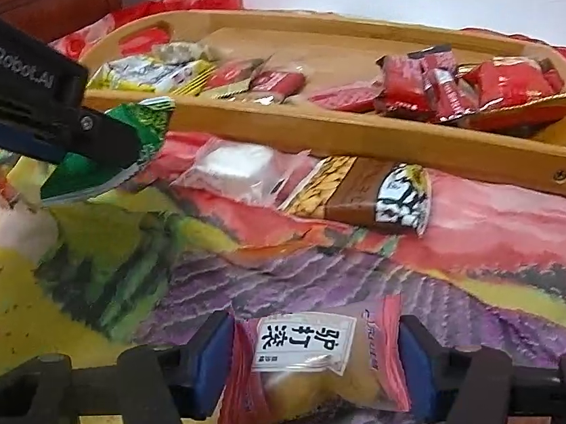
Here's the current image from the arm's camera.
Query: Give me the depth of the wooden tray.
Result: About 435 mm.
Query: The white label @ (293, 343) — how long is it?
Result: 26 mm.
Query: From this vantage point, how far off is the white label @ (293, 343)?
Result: The depth is 132 mm.
